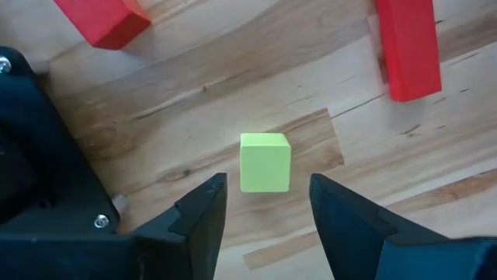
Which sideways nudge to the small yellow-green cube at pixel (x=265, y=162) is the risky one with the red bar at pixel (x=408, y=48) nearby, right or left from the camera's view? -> Right.
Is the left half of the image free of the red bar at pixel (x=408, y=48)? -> Yes.
